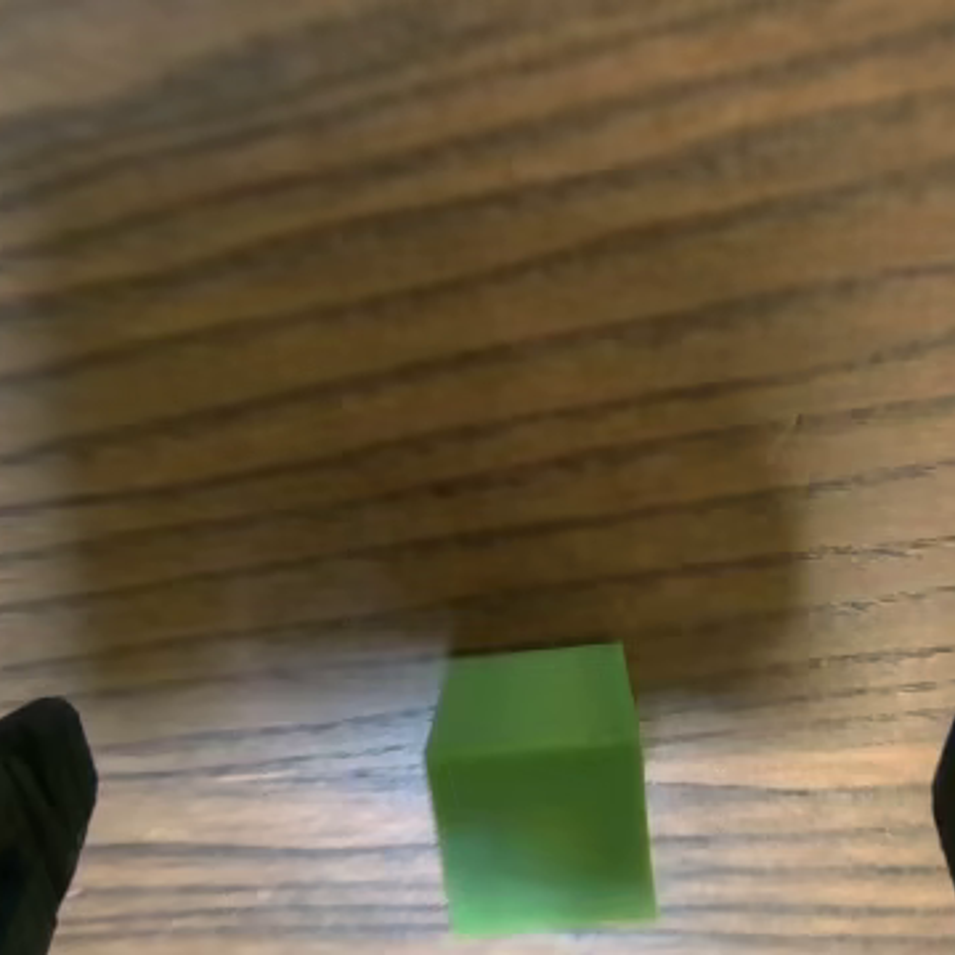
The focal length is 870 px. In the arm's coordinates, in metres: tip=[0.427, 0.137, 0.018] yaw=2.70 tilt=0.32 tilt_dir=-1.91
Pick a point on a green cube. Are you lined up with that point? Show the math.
Green cube: at (545, 791)
Going straight down, the gripper lands at: (513, 720)
Offset right in the picture ≈ 0.005 m
Offset up in the picture ≈ -0.008 m
Picture right, in the arm's axes = (cos(yaw), sin(yaw)) = (cos(2.70), sin(2.70)) = (-0.904, 0.427)
Picture up, in the arm's axes = (-sin(yaw), cos(yaw)) = (-0.427, -0.904)
Move = offset right · picture right + offset up · picture up = 0.005 · (-0.904, 0.427) + (-0.008) · (-0.427, -0.904) = (-0.001, 0.009) m
Target = tip + move = (0.427, 0.137) + (-0.001, 0.009) = (0.426, 0.146) m
Length of the move = √((-0.001)² + 0.009²) = 0.009 m
Lined up (within 0.02 m)? 0.009 < 0.02, so yes
